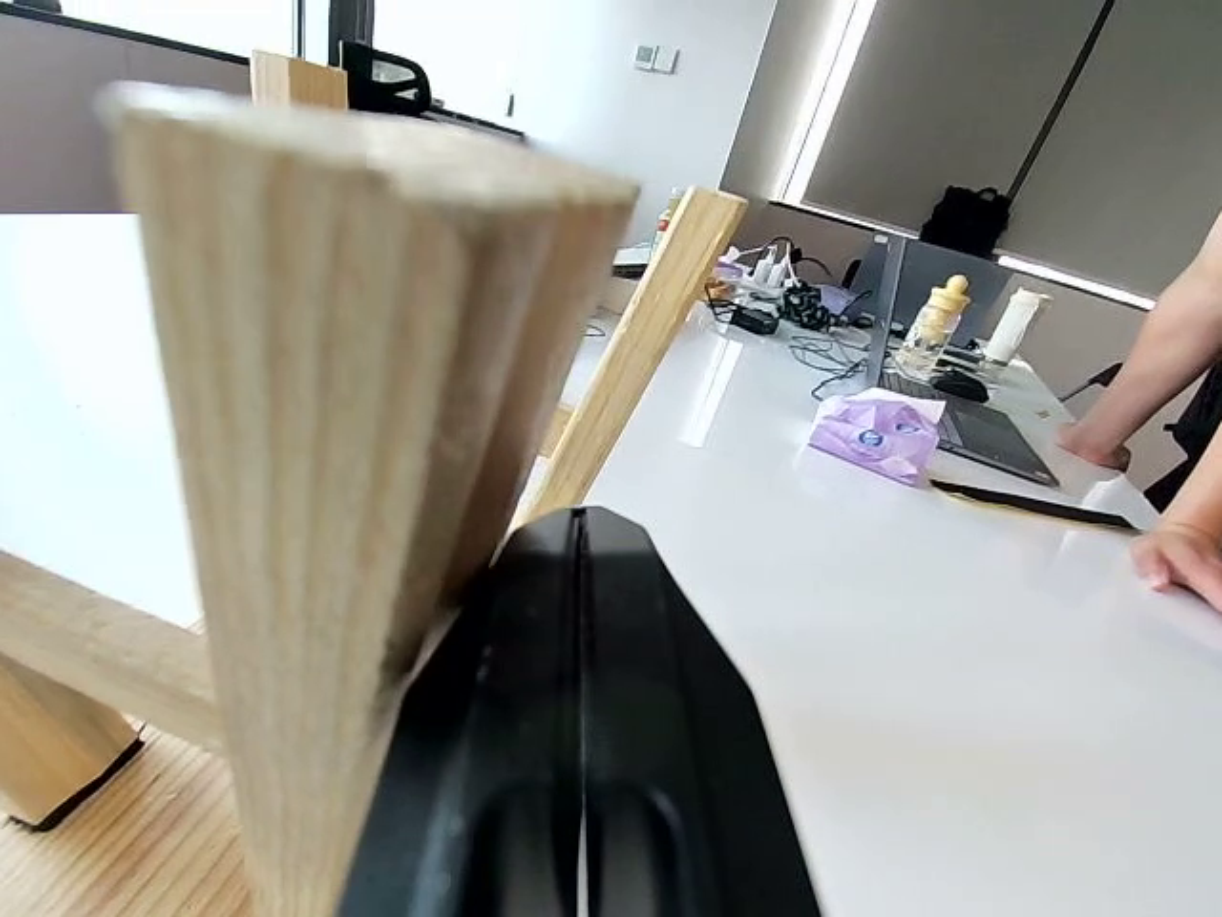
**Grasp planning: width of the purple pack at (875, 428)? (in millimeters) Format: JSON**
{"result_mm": 90}

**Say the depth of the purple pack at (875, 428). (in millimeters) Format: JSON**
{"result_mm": 648}

